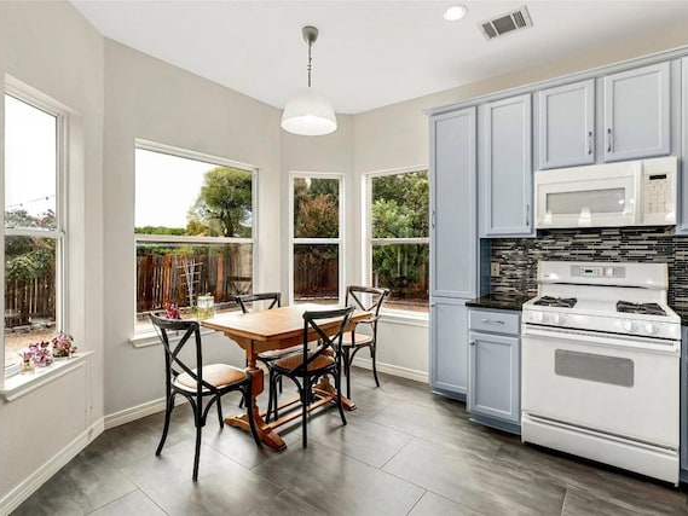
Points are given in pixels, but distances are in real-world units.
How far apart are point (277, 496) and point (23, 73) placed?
2.67m

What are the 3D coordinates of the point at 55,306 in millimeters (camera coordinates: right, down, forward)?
(-1890, 317, 2545)

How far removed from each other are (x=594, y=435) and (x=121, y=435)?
313 centimetres

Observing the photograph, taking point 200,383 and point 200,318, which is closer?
point 200,383

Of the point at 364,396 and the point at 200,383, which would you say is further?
the point at 364,396

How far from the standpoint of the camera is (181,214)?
3.44 metres

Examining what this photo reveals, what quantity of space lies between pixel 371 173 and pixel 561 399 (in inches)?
111

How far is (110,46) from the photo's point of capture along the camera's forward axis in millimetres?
2842

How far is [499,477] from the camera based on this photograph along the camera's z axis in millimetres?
2174

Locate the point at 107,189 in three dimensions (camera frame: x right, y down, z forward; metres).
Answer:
(-1.74, -0.51, 2.85)

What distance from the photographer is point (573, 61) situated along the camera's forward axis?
2935mm

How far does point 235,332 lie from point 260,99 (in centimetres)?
253

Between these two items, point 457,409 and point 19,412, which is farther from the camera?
point 457,409

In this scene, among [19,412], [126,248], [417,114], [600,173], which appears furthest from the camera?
[417,114]

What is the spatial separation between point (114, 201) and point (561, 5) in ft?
10.9

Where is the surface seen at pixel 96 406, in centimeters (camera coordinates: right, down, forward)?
(-174, 105, 272)

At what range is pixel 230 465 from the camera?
91.8 inches

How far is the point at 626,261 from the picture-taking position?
8.70 ft

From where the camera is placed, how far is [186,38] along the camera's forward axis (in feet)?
9.15

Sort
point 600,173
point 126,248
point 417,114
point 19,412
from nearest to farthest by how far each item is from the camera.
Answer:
1. point 19,412
2. point 600,173
3. point 126,248
4. point 417,114

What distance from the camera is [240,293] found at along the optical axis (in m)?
3.95

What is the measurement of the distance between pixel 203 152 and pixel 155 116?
475 mm

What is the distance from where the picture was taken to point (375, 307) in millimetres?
3551
